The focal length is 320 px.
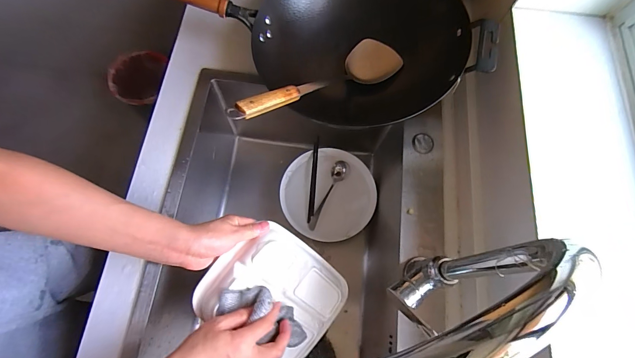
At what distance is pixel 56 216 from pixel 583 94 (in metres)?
0.728

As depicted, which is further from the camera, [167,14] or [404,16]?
[167,14]

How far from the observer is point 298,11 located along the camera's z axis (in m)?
0.576

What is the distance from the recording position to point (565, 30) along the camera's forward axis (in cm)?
47.6

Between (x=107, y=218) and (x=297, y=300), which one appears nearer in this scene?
(x=107, y=218)

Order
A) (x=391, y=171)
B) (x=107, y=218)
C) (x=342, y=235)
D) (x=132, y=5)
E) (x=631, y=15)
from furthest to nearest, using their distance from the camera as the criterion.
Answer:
(x=132, y=5)
(x=391, y=171)
(x=342, y=235)
(x=631, y=15)
(x=107, y=218)

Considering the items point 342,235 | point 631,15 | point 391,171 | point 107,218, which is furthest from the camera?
point 391,171

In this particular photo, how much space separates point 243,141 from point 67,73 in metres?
1.162

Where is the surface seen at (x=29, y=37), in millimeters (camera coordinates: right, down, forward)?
(-1178, -579, 1299)

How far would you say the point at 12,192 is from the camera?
323mm

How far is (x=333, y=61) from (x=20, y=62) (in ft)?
5.141

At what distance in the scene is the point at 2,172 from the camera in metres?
0.321

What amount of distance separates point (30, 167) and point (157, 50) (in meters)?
1.083

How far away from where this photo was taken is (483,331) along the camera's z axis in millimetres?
146

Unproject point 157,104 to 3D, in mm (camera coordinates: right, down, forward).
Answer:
(-280, -130, 557)

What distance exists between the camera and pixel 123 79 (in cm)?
135.5

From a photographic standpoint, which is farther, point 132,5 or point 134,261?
point 132,5

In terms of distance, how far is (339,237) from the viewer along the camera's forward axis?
0.653 metres

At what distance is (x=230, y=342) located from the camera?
1.300 feet

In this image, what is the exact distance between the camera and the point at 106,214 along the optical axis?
37.0cm

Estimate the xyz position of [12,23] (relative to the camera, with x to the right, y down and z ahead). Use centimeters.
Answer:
(-122.1, -62.0, 127.1)

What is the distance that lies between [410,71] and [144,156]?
47.5cm

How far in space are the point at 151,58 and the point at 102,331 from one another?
114.4 cm
